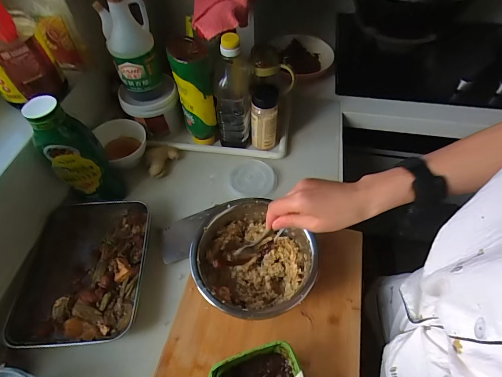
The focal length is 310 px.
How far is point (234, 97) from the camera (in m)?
0.640
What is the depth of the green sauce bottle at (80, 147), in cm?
56.5
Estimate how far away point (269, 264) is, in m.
0.465
